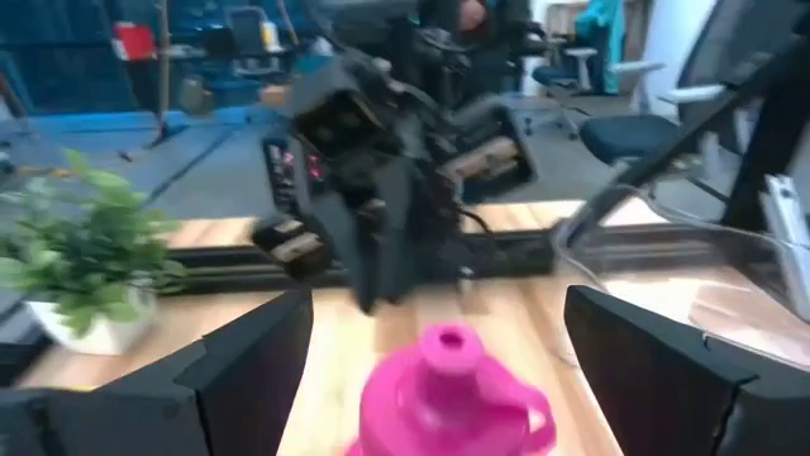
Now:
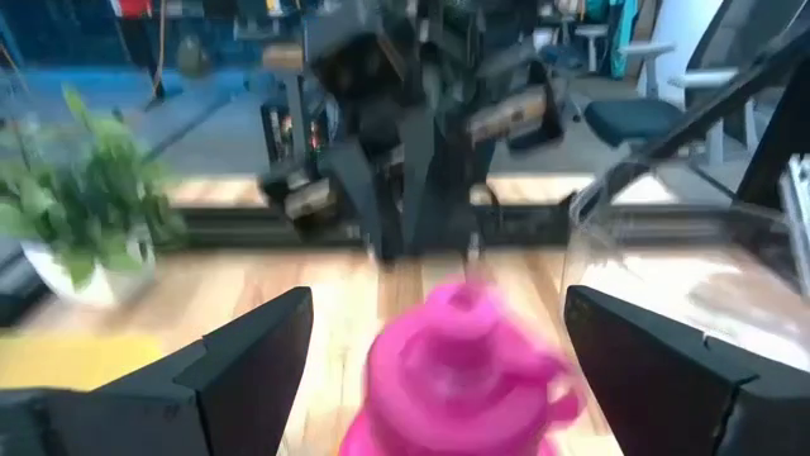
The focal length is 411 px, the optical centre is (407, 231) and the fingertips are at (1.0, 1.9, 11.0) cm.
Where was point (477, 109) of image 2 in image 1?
[453, 154]
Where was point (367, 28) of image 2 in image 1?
[342, 88]
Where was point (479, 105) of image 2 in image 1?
[454, 150]
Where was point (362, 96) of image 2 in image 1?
[341, 150]
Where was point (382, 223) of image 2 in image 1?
[364, 266]
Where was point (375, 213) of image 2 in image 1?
[356, 257]
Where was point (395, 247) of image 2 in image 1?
[376, 291]
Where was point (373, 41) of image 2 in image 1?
[348, 99]
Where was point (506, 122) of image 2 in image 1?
[482, 164]
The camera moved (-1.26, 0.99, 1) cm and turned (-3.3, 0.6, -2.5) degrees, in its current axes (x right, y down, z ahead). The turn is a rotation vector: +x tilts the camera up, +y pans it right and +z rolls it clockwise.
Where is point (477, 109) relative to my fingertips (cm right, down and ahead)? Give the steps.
Match in image 1: (453, 154)
Lens distortion: small
With the camera's turn undone = (453, 154) rotated by (3.3, -0.6, 2.5) degrees = (453, 131)
Disparity in x = 453 - 477 = -24 px
Pixels from centre = 453 - 407 = 46 px
Depth = (focal length * move right - pixels from centre * move ahead) / disparity = (411 * (-1.26) - 46 * 1) / (-24) = (-517.86 - 46) / (-24) = -563.86 / (-24) = 23.5 cm
Right of the camera = (x - centre x) * depth / focal length = (477 - 407) * 23.5 / 411 = 4.0 cm
Down from the camera = (y - centre y) * depth / focal length = (109 - 231) * 23.5 / 411 = -7.0 cm
Offset = (right, down, depth) - fingertips = (4.0, -7.0, 23.5) - (1.0, 1.9, 11.0) = (3.0, -8.9, 12.5) cm
Between the fingers? no
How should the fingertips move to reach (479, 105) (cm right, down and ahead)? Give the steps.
Match in image 1: (454, 150)
Lens distortion: small
With the camera's turn undone = (454, 150) rotated by (3.3, -0.6, 2.5) degrees = (454, 127)
Disparity in x = 454 - 479 = -25 px
Pixels from centre = 454 - 407 = 47 px
Depth = (focal length * move right - pixels from centre * move ahead) / disparity = (411 * (-1.26) - 47 * 1) / (-25) = (-517.86 - 47) / (-25) = -564.86 / (-25) = 22.6 cm
Right of the camera = (x - centre x) * depth / focal length = (479 - 407) * 22.6 / 411 = 4.0 cm
Down from the camera = (y - centre y) * depth / focal length = (105 - 231) * 22.6 / 411 = -6.9 cm
Offset = (right, down, depth) - fingertips = (4.0, -6.9, 22.6) - (1.0, 1.9, 11.0) = (3.0, -8.8, 11.6) cm
Between the fingers? no
